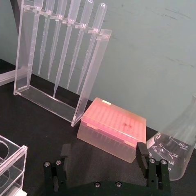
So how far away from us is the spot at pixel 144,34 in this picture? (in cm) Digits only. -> 60
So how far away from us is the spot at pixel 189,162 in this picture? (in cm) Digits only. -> 35
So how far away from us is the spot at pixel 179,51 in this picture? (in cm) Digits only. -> 59
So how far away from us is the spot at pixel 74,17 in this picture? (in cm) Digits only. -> 26
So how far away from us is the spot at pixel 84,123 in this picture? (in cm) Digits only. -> 28
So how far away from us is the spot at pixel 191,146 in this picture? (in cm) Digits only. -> 27
